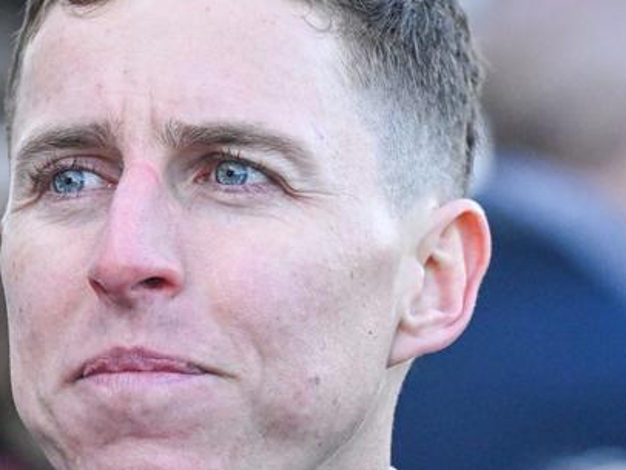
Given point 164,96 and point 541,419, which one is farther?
point 541,419

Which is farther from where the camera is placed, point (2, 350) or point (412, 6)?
point (2, 350)

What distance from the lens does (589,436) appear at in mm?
3392

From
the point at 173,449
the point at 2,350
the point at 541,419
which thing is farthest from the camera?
the point at 2,350

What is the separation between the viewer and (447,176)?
269cm

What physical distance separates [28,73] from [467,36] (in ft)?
2.02

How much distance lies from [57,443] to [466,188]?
0.70 metres

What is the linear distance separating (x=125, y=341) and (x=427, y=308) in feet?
1.50

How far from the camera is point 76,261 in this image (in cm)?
239

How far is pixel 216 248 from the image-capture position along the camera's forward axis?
2.36 metres

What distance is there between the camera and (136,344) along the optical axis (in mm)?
2321

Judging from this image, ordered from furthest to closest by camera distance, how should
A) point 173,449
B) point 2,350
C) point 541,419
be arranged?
point 2,350 → point 541,419 → point 173,449

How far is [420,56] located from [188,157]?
1.28ft

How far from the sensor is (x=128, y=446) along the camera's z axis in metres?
2.34

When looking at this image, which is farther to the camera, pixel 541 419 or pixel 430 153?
pixel 541 419

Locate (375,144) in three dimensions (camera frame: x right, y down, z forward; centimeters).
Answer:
(8, -11, 253)

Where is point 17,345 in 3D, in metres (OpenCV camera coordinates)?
(-0.36, 0.13, 2.46)

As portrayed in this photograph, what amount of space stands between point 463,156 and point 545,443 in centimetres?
82

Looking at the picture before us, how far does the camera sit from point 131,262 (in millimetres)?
2292

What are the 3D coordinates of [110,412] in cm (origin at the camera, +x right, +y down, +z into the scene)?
(-23, 20, 234)

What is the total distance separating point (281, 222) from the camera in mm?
2414

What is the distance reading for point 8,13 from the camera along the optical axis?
38.1ft

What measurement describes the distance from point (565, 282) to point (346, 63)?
115 cm
